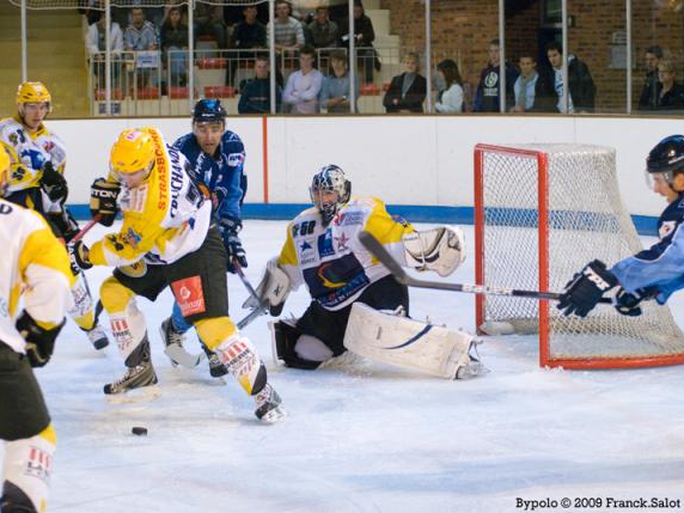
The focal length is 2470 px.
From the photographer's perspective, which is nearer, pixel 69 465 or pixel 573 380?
pixel 69 465

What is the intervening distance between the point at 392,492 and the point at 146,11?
11.8m

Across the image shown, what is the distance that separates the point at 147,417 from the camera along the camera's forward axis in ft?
27.8

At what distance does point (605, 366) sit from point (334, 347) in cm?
106

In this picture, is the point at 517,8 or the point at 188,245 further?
the point at 517,8

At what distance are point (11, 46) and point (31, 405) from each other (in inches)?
520

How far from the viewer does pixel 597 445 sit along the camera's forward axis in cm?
767

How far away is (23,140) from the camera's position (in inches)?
425

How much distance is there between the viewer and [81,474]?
23.9ft

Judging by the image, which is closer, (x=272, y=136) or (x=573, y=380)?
(x=573, y=380)

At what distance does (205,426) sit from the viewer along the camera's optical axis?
27.1 ft

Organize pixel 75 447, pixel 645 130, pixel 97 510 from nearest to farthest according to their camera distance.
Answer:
pixel 97 510 < pixel 75 447 < pixel 645 130

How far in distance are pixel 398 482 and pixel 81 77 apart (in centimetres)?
1177

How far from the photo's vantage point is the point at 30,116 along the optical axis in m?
10.9

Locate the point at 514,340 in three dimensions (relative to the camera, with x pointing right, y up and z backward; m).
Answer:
(0.74, -0.36, -10.55)

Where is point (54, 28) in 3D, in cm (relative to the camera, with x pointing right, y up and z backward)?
(-216, 172, -1861)

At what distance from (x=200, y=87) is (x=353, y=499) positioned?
11.7m

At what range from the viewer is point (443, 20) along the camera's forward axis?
17.7 m

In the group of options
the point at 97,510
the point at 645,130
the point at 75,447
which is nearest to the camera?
the point at 97,510

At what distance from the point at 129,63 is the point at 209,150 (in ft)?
28.3

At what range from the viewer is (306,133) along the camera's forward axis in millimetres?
17634

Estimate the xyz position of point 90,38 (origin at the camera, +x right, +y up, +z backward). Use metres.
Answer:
(-1.90, 1.64, -18.64)

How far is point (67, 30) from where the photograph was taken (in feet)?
61.1
